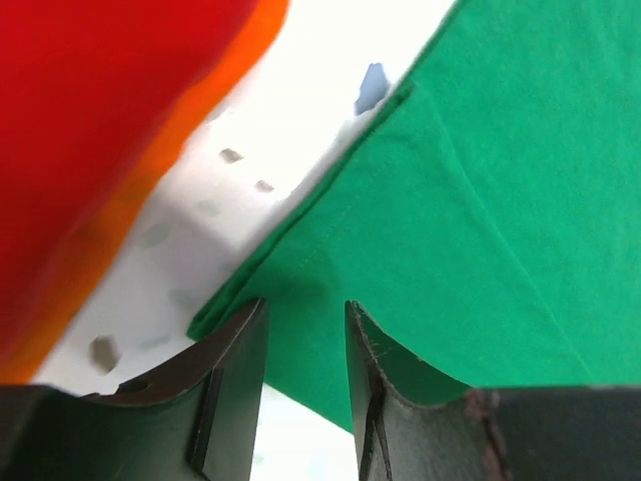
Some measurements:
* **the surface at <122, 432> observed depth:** 4.5 centimetres
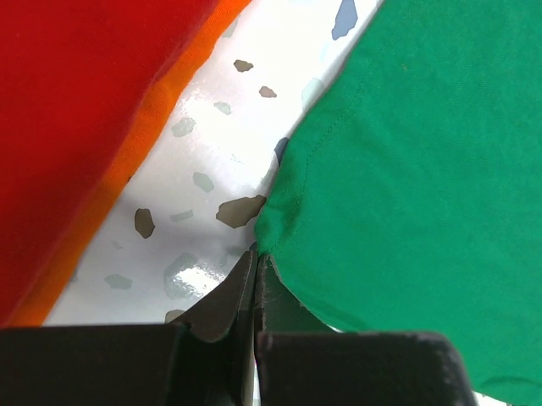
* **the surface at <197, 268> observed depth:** 16.2 centimetres
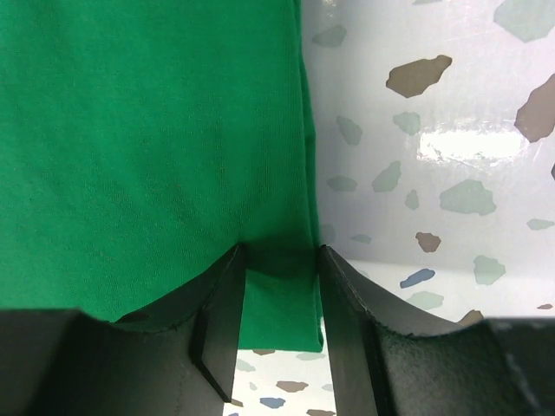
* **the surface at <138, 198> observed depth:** 14.2 centimetres
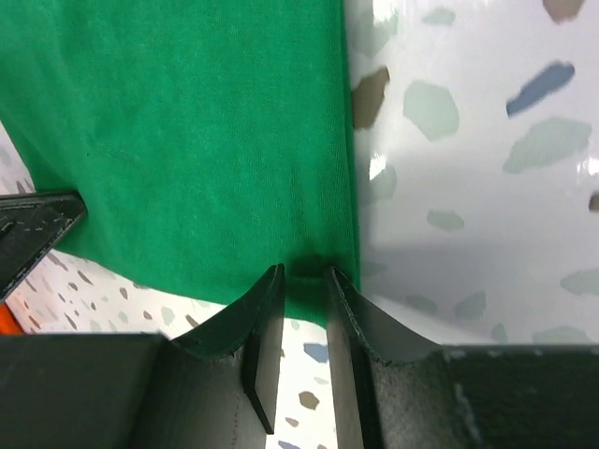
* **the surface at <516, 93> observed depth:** 9.5 centimetres
